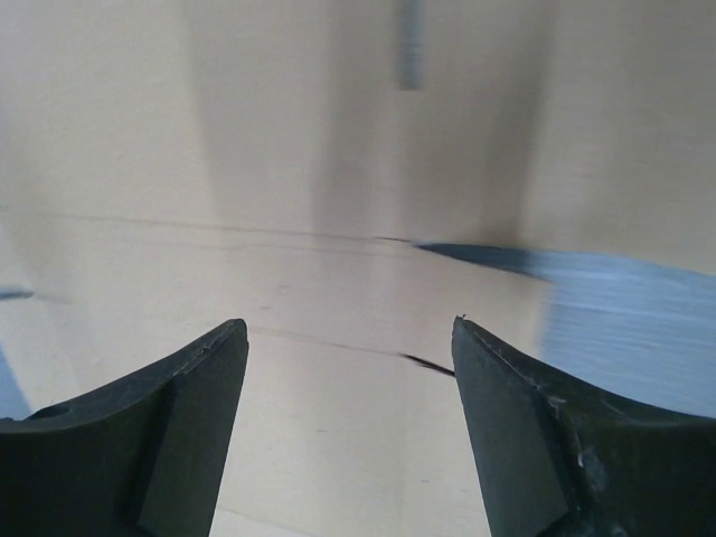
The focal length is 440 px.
1. Seen from the camera, which is farther off, the spot at x=561, y=472 or the spot at x=655, y=244? Use a full sentence.
Between the spot at x=561, y=472 and the spot at x=655, y=244, the greater distance from the camera belongs to the spot at x=655, y=244.
2. Determine whether the spot at x=217, y=258 is positioned farther from the camera than the spot at x=658, y=76.
Yes.
3. Range to the spot at x=37, y=114? Use a full sentence.
The spot at x=37, y=114 is at a depth of 219 mm.
4. camera distance: the spot at x=530, y=415 less than the spot at x=247, y=501?
Yes.
5. Measure how far the spot at x=561, y=472 and the spot at x=530, y=415 are from each other. Use a full sentence.
The estimated distance from the spot at x=530, y=415 to the spot at x=561, y=472 is 13 mm.
